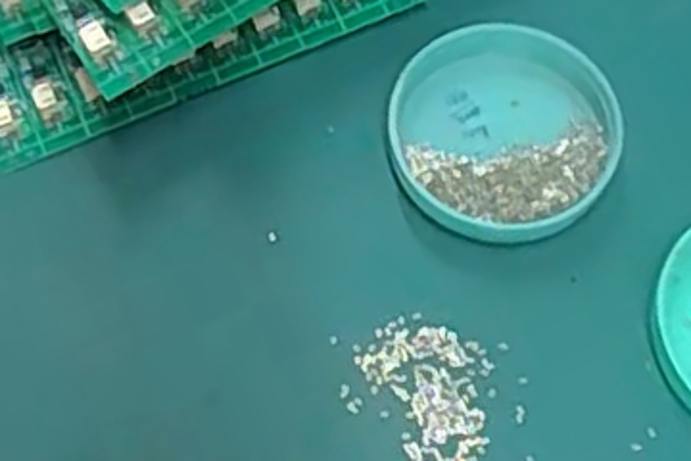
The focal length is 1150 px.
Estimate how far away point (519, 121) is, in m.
0.33
